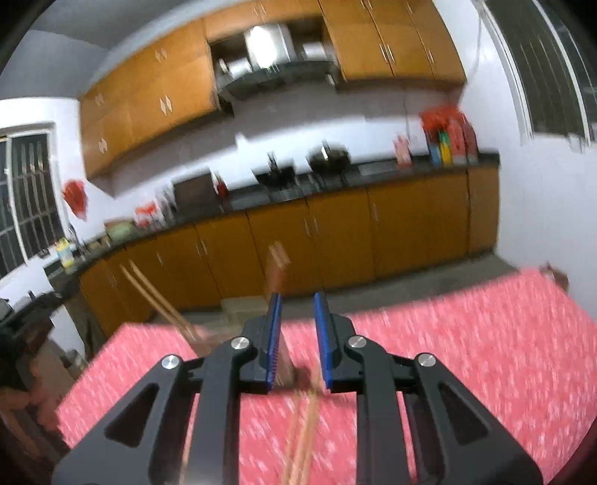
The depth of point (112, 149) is 56 inches.
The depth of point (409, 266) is 59 inches.
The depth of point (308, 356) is 15 inches.
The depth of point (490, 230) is 54 inches.
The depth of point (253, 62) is 50 inches.
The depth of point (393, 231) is 55 inches.
